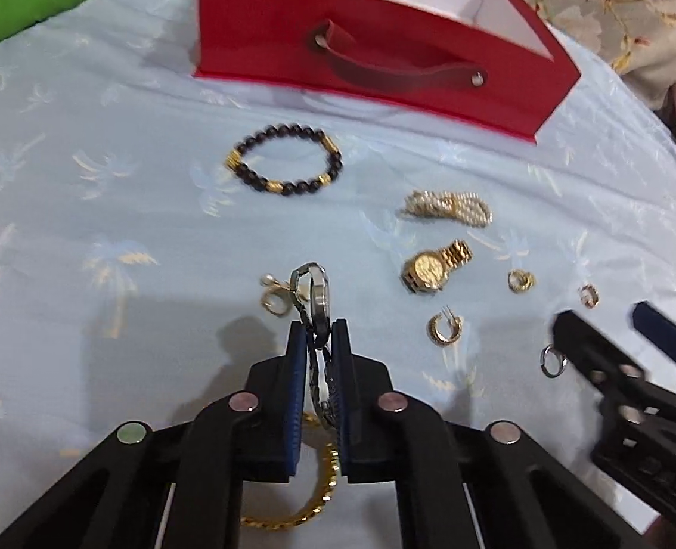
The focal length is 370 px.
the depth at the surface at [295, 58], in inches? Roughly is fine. 10
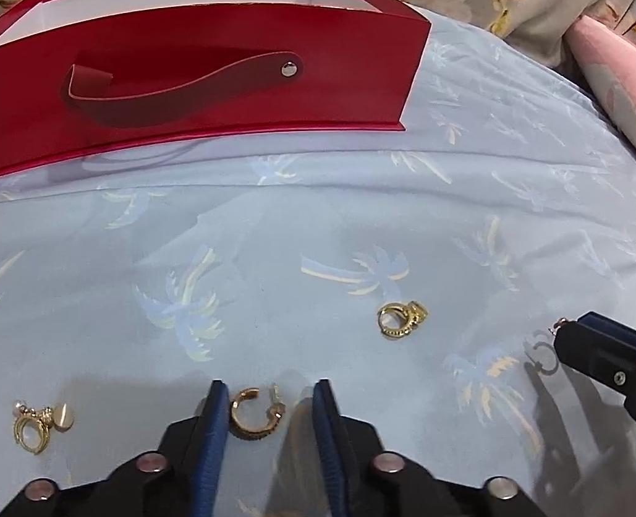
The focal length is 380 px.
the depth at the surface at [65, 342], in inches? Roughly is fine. 5
